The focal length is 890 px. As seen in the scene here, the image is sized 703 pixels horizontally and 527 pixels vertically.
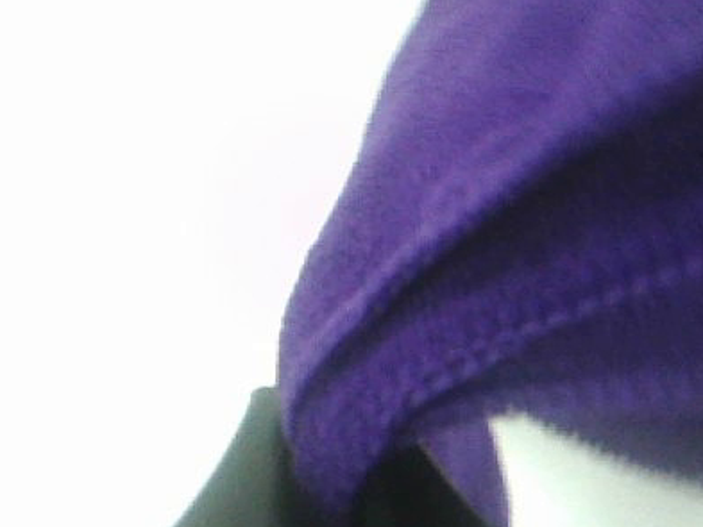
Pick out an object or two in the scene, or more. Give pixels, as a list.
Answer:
- towel [632, 231]

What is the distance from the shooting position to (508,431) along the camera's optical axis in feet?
0.882

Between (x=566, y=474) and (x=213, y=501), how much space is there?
198 millimetres

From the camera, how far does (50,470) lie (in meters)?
0.318

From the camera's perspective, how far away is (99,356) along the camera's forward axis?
309mm

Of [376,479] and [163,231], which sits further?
[163,231]

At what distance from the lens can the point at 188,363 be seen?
29.9 centimetres

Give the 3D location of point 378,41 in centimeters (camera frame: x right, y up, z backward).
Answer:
(0.8, 6.7, -27.0)

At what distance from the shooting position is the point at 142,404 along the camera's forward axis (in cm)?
30.5

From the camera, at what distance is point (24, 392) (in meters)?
0.318

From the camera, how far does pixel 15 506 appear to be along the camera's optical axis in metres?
0.323

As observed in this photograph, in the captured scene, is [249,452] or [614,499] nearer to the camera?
[249,452]

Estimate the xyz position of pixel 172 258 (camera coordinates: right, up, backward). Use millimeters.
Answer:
(-60, 2, -298)

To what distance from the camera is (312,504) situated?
9.6cm

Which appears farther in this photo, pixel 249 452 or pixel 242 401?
pixel 242 401

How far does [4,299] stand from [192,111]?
0.099m

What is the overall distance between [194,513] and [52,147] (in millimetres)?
247
